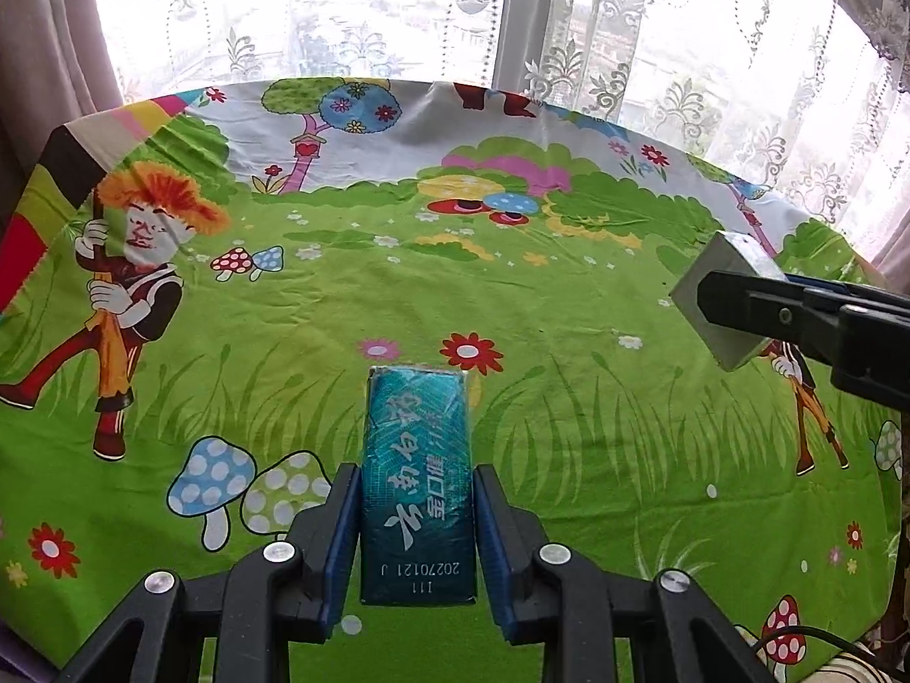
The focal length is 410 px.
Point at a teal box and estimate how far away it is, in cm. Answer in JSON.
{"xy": [419, 548], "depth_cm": 10.1}
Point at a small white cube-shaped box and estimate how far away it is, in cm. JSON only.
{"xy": [737, 253], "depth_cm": 10.6}
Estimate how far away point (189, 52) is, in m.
0.39
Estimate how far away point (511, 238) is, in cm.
34.2
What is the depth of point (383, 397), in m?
0.12
